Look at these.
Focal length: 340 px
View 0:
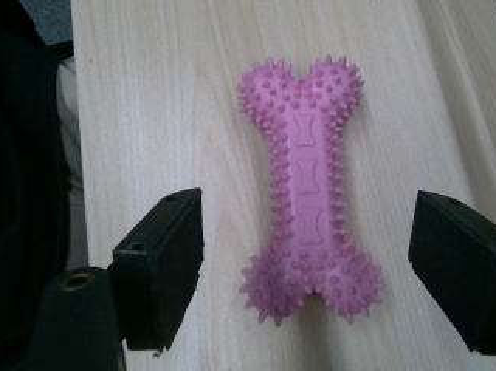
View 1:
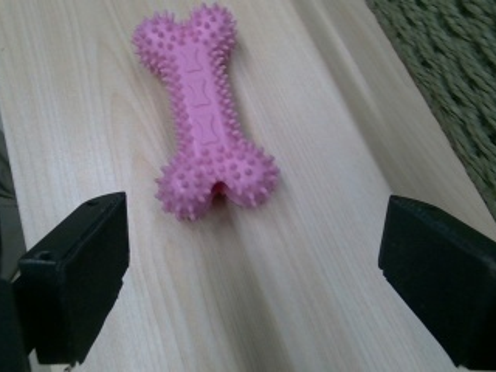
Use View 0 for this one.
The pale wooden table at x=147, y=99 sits 18.8 centimeters from the camera.
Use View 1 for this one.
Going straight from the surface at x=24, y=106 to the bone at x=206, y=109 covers 11.7 centimeters.
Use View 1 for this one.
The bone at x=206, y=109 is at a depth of 16.3 centimeters.
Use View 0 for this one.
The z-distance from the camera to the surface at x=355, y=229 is 16.0 centimeters.
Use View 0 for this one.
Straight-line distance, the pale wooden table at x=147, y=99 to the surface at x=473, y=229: 16.6 centimeters.
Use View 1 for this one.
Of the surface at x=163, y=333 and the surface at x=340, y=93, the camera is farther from the surface at x=340, y=93.
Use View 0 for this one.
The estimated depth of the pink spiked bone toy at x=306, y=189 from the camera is 13.9 centimeters.
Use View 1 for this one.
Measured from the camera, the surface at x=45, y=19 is 21.0 centimeters away.
